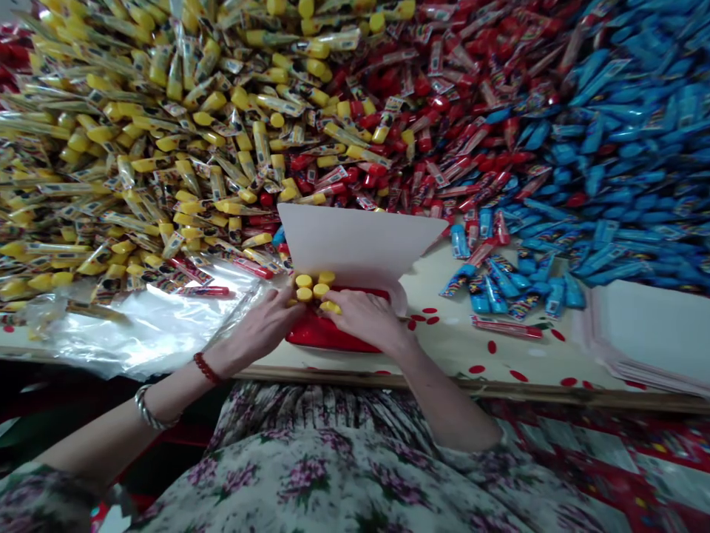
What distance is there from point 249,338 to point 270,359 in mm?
187

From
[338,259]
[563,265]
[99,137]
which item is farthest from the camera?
[563,265]

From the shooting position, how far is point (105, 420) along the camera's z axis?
0.188 metres

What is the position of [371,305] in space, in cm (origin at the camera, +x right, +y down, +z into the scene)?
(1.9, 6.6, 30.4)

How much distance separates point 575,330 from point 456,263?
0.258 m

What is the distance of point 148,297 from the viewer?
1.416ft

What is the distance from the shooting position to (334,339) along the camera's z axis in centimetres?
41.1

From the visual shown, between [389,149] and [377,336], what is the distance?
54.7 cm

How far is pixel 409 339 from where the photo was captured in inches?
11.16

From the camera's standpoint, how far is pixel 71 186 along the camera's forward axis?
370 mm

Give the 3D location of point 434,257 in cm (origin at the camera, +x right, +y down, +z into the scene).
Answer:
(17.7, -2.6, 57.1)

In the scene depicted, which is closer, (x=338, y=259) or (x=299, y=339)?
(x=338, y=259)

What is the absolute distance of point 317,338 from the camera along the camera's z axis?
0.408 metres

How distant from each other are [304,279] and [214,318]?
0.715ft

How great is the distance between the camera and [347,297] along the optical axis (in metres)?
0.306

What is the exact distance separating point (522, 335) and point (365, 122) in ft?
2.073

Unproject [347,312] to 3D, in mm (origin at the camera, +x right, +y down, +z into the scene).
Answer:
(-11, 79, 301)

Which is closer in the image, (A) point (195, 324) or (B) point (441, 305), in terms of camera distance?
(A) point (195, 324)

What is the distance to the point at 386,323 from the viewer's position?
0.283m

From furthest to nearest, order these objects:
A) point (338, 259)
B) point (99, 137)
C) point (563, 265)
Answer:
point (563, 265) > point (99, 137) > point (338, 259)

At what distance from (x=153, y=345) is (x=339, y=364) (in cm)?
34.5

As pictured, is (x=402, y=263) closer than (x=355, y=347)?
Yes

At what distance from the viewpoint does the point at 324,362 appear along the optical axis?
0.411 metres
